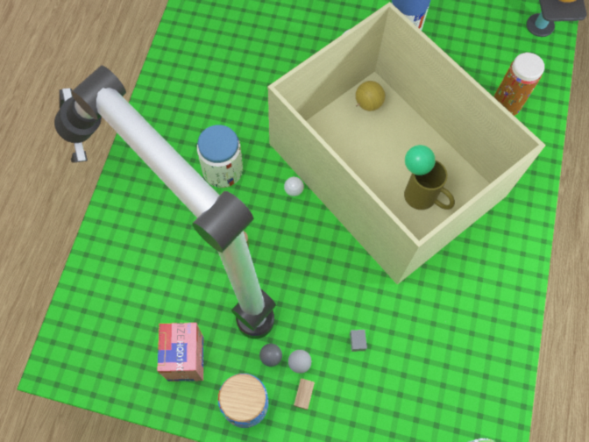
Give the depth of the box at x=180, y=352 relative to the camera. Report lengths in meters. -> approx. 1.15 m
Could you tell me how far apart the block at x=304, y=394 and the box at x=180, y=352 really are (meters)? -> approx. 0.25 m
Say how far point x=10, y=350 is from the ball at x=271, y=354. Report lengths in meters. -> approx. 1.15 m
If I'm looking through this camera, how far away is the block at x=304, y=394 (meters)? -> approx. 1.23 m
